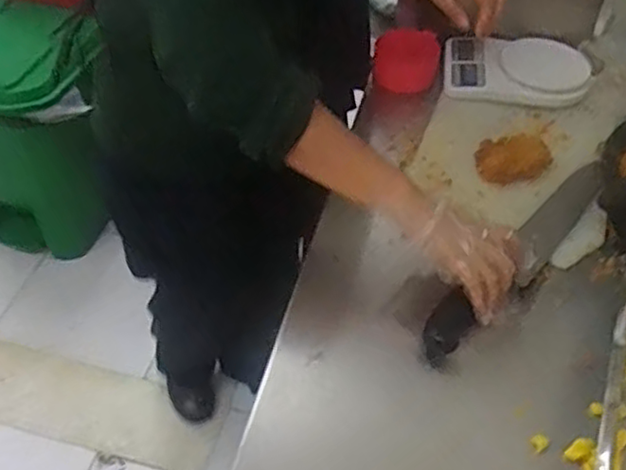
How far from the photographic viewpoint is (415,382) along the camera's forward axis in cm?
61.7

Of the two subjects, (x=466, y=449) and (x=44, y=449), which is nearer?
(x=466, y=449)

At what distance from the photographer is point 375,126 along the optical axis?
873mm

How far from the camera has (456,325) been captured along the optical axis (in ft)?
2.118

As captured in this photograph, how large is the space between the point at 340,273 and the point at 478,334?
0.493 feet

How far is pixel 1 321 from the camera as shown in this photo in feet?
6.103

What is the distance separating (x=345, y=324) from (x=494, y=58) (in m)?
0.495

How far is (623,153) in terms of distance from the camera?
31.30 inches

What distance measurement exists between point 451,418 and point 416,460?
50 millimetres

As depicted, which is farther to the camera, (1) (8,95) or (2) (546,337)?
(1) (8,95)

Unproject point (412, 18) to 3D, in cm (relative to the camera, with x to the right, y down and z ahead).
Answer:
(14.8, -32.3, 99.1)

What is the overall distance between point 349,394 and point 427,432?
2.95 inches

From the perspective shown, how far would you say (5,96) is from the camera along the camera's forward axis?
1.460m

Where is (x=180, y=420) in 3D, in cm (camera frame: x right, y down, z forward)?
(-29.5, 41.2, 149.1)

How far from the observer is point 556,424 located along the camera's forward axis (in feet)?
1.954

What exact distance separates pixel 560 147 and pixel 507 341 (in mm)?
327

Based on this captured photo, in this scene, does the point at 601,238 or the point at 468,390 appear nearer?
the point at 468,390

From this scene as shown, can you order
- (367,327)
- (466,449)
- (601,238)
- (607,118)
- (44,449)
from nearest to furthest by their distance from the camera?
(466,449)
(367,327)
(601,238)
(607,118)
(44,449)

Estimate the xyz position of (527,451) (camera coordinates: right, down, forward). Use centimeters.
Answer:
(18.5, 18.7, 57.9)

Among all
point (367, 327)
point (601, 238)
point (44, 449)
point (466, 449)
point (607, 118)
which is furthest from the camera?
point (44, 449)

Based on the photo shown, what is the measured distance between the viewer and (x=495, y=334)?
65.0 centimetres

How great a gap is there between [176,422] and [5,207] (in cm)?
76.0

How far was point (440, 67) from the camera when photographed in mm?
931
